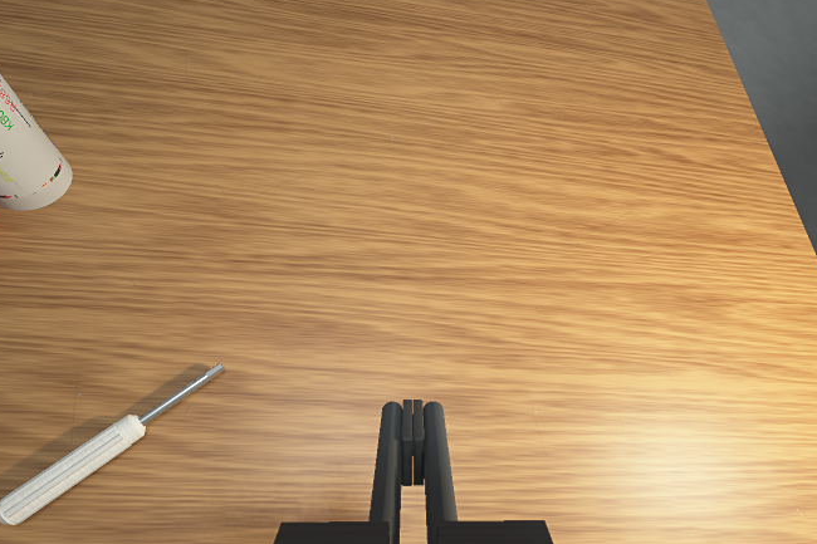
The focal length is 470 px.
<question>What lateral and vertical jog brings the TCP onto the line toward the screwdriver? Tell me briefly.</question>
<answer>Go 17.3 centimeters left and 9.5 centimeters down.</answer>
<question>Report fingertip-to-pixel (20, 182) range. Tell me briefly.</question>
<answer>It measures 32.9 centimeters.</answer>
<question>I'm teleoperating. How do I nudge the gripper in its own frame to get to pixel (580, 496)? Tell me briefly.</question>
<answer>It's 10.6 centimeters right, 14.7 centimeters down and 16.1 centimeters forward.</answer>
<question>How far in front of the tool tip does the screwdriver sit along the gripper's pointing direction, ignoring sideways offset? Tell me briefly.</question>
<answer>About 12.5 centimeters, forward only.</answer>
